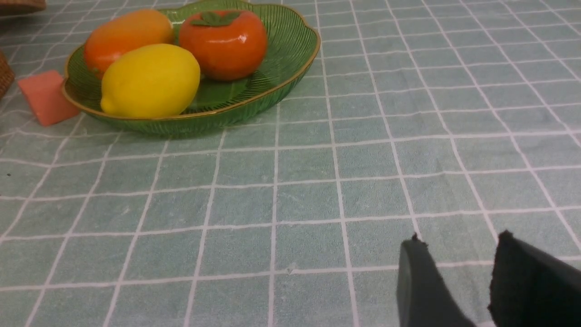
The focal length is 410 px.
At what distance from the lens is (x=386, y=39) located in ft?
1.574

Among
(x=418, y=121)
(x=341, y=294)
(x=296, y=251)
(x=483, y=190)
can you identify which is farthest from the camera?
(x=418, y=121)

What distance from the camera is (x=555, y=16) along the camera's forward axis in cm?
48.7

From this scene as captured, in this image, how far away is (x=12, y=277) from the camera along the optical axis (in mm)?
268

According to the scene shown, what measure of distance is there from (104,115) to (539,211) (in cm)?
33.2

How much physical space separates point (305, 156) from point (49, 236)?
195mm

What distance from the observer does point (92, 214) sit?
305 mm

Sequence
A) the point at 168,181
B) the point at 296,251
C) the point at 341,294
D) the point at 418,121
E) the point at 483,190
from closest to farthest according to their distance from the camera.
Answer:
the point at 341,294, the point at 296,251, the point at 483,190, the point at 168,181, the point at 418,121

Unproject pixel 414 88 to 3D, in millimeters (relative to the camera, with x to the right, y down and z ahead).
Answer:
(111, -80, 399)

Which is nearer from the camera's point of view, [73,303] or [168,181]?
[73,303]

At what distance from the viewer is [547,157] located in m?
0.314

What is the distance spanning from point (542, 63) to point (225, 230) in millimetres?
353

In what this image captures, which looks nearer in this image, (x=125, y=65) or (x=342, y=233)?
(x=342, y=233)

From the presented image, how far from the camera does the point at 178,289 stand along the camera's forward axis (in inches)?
9.95

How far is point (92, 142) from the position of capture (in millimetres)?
370

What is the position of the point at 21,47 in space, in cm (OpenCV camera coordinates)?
(-36.4, -16.2, 54.1)

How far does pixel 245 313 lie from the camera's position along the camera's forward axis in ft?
0.779

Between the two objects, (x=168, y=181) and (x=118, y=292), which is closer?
(x=118, y=292)

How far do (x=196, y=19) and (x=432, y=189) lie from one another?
0.899 feet

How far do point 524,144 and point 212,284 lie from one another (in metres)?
0.260

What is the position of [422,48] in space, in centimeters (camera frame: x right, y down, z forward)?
(13.6, -13.5, 45.6)

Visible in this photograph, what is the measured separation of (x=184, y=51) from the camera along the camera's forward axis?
1.184 feet

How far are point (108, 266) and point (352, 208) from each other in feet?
0.548
